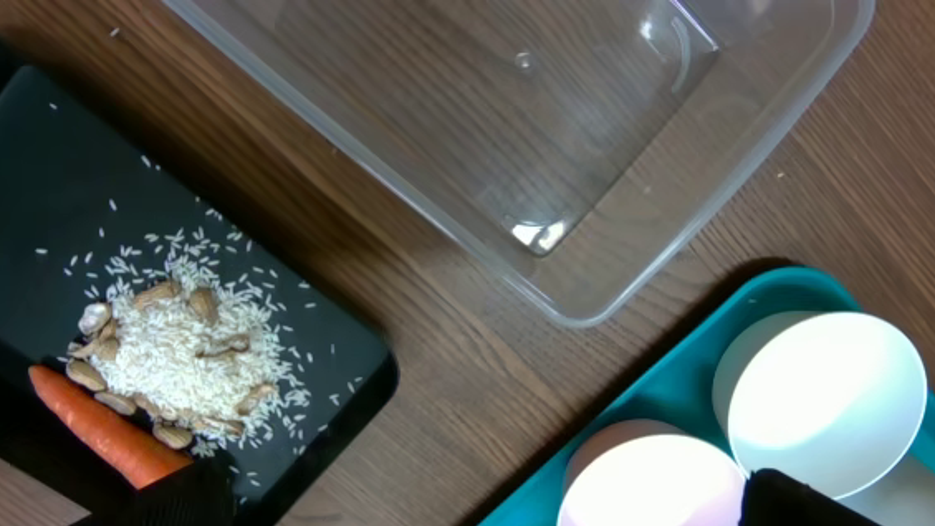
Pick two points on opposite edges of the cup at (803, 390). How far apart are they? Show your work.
Real span ≈ 12.1 cm
Edges: (718, 364), (919, 427)
Span in pixels = √((919 − 718)² + (427 − 364)²) = 211 px
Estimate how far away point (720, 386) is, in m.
0.326
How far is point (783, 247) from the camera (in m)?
0.335
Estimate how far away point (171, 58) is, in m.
0.284
